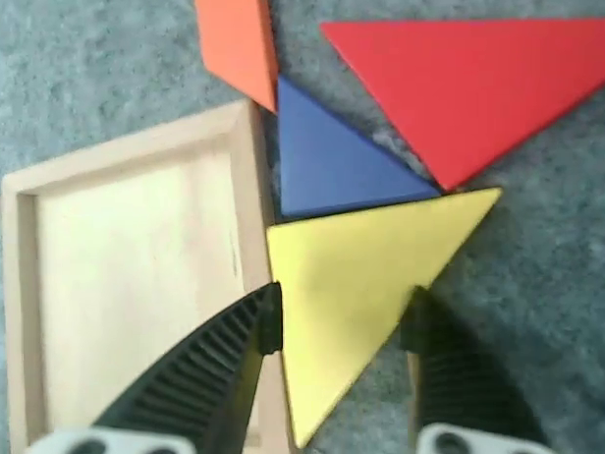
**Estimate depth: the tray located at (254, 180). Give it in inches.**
around 5.7 inches

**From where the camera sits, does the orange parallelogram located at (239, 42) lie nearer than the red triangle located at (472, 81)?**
no

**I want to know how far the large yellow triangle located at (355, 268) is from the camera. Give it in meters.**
around 0.130 meters

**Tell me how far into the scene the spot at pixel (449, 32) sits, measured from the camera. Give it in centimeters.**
around 12.4 centimeters

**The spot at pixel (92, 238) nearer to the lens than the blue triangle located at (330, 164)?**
no

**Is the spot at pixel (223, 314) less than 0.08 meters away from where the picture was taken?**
no

